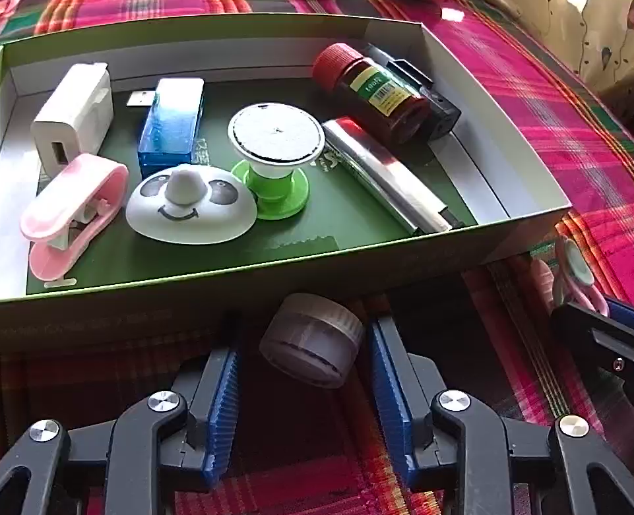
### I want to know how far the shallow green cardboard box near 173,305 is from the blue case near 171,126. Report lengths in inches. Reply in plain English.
Around 3.2 in, point to point.

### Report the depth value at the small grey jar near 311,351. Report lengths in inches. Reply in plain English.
4.2 in or so.

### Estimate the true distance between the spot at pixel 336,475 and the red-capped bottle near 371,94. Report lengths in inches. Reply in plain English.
The distance is about 6.1 in.

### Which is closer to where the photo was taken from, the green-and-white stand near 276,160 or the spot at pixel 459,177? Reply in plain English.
The green-and-white stand near 276,160, by the look of it.

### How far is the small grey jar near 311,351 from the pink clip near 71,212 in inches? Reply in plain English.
About 3.3 in.

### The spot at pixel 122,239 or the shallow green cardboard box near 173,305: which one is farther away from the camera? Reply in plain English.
The spot at pixel 122,239, I'd say.

